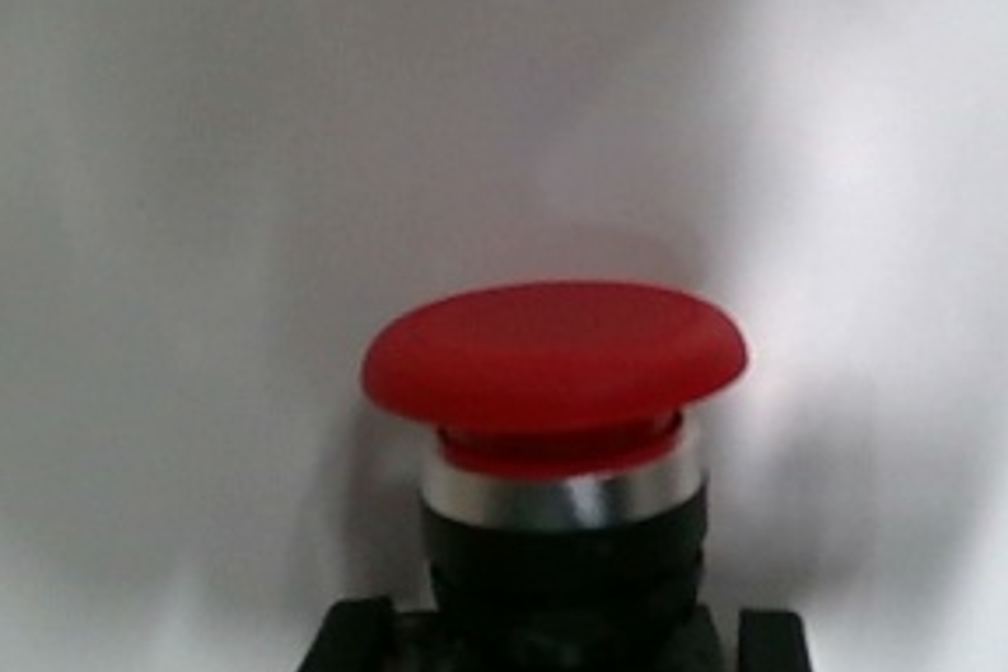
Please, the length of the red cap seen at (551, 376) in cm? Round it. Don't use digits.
Four centimetres.
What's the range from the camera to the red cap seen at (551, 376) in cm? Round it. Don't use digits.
Fourteen centimetres.
